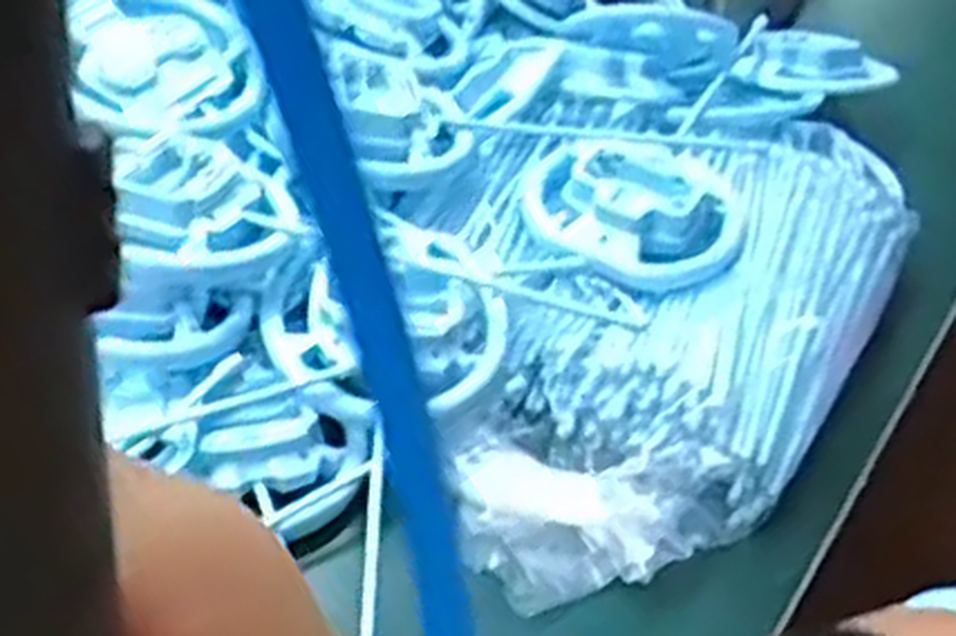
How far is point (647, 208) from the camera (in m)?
0.630
